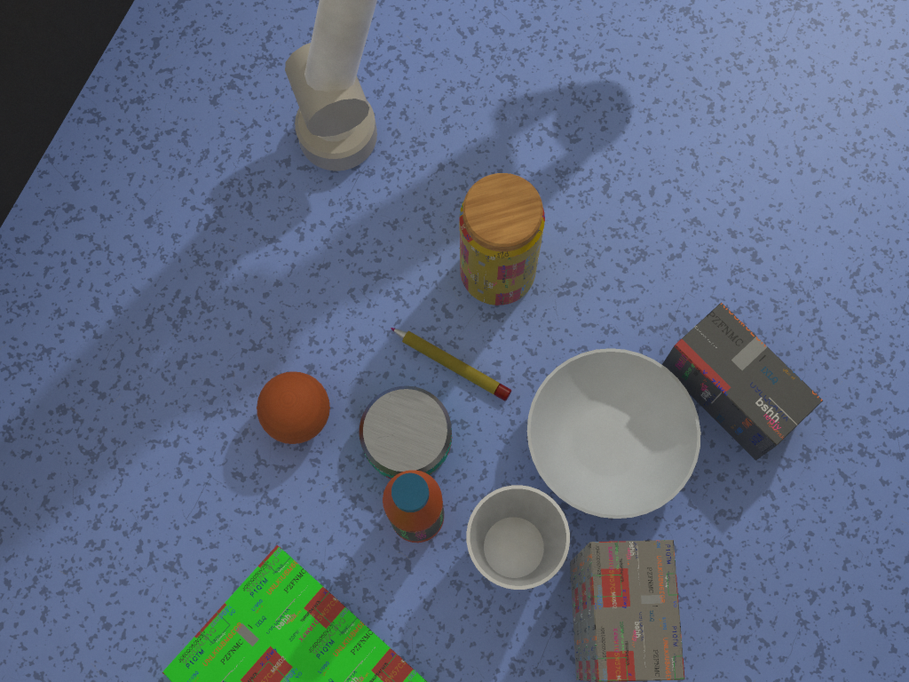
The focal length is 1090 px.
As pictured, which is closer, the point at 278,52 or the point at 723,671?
the point at 723,671

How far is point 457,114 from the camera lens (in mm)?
1129

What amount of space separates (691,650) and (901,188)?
50.7 cm

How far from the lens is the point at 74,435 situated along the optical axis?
1035 millimetres

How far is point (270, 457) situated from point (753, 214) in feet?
1.745

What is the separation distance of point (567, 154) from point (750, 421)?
1.097 ft

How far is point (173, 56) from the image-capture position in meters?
1.151

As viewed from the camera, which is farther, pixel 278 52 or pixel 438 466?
pixel 278 52

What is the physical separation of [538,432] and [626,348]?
129 millimetres

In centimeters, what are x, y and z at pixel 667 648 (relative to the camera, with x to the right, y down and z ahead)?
(15.9, 22.9, 81.5)

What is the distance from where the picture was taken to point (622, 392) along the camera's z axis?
103.3cm

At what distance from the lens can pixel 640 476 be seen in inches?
39.88

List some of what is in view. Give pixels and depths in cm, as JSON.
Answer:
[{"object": "can", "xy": [406, 432], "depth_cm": 99.8}, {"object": "cup", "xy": [517, 537], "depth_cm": 100.0}]

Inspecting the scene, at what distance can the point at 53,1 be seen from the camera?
3.392ft

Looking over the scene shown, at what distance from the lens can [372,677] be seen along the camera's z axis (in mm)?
956

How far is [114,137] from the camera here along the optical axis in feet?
3.691

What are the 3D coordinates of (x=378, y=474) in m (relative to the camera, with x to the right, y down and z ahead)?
(-0.071, 0.125, 1.022)

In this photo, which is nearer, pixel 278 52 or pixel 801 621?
pixel 801 621
